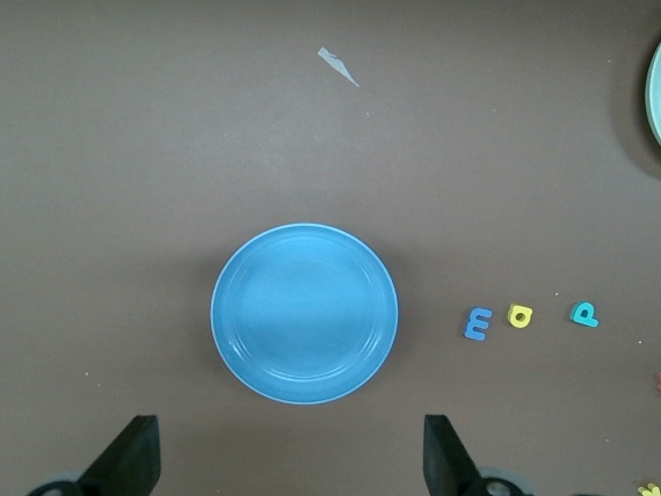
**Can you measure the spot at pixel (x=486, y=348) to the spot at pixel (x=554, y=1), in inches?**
approx. 15.0 inches

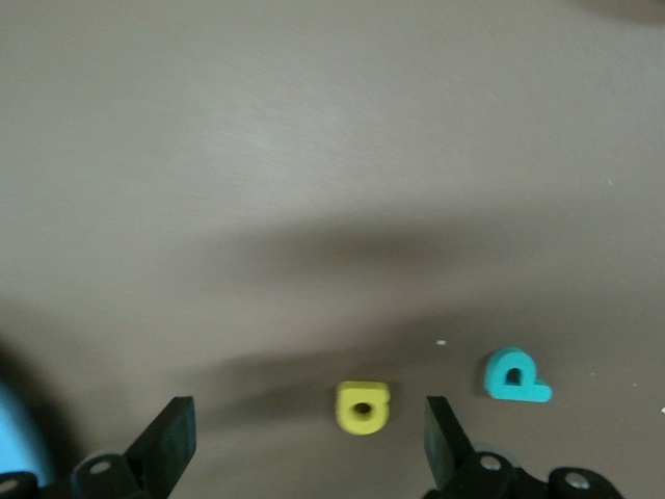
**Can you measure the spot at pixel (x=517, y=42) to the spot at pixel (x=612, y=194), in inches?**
approx. 3.4 inches

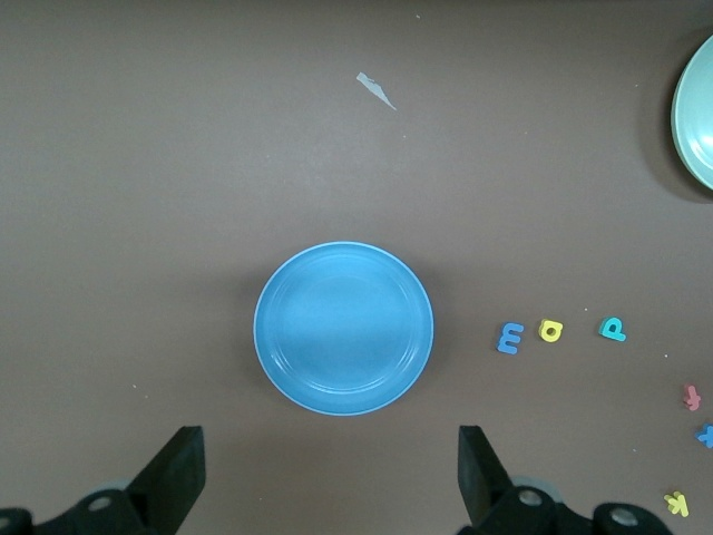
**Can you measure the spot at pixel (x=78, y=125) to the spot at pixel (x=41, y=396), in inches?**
approx. 12.1 inches

